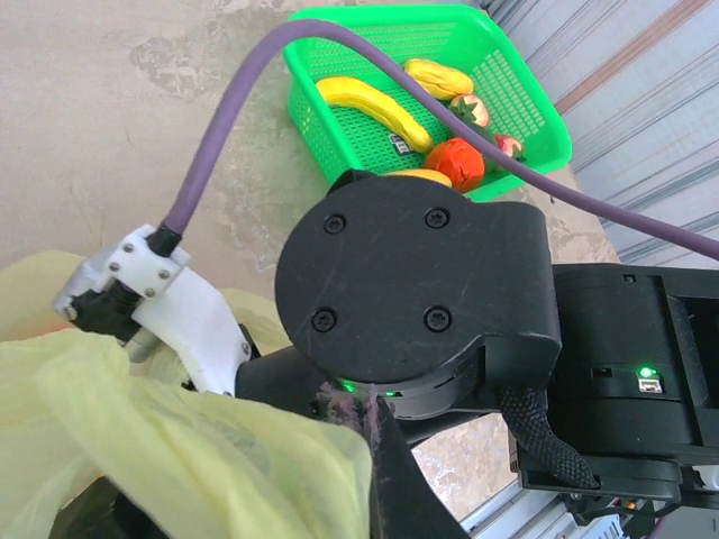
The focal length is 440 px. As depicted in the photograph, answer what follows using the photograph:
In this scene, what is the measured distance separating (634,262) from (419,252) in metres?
0.81

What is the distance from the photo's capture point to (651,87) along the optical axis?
692mm

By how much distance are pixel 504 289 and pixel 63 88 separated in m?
0.47

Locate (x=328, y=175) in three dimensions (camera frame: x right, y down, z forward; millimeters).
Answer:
(-29, -102, 489)

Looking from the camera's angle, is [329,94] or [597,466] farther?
[329,94]

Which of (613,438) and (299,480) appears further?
(613,438)

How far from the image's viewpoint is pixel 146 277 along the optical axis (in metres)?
0.14

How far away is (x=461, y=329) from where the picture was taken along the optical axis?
0.338 ft

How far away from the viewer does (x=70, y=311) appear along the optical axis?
15.3 centimetres

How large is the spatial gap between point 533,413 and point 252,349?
13.0cm

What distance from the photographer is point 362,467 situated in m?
0.08

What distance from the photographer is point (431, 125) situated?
0.62 m

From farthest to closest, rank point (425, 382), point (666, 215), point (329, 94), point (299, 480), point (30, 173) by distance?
point (666, 215)
point (329, 94)
point (30, 173)
point (425, 382)
point (299, 480)

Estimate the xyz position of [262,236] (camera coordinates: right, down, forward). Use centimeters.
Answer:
(-9.4, -3.1, 44.7)

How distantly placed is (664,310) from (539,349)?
3.47 inches

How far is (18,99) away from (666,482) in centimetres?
52.2

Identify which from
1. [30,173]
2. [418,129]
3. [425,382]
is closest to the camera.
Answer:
[425,382]

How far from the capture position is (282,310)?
11.4 centimetres

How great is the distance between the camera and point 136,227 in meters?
0.39

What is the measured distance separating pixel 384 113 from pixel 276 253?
0.24 meters

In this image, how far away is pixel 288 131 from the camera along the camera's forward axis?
510 millimetres

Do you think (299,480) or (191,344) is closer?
(299,480)

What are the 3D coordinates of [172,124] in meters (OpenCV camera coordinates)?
(-0.188, -0.147, 0.447)
